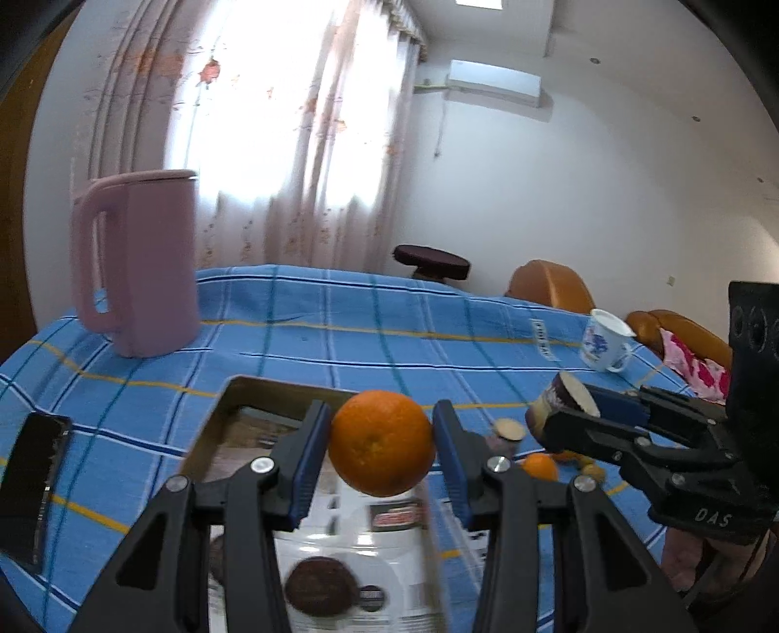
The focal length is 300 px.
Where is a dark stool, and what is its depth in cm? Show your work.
Position in the image: (434, 264)
Endpoints: (394, 258), (469, 270)
Span in pixels = √((469 - 394)² + (270 - 258)²) = 76 px
Physical span ≈ 56.4 cm
Depth = focal length · physical span / span in pixels = 300 · 56.4 / 76 = 222.6 cm
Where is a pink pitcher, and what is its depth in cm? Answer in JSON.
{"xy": [147, 236], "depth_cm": 23.2}
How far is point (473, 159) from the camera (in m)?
2.177
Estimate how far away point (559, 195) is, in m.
2.016
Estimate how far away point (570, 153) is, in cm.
182.4
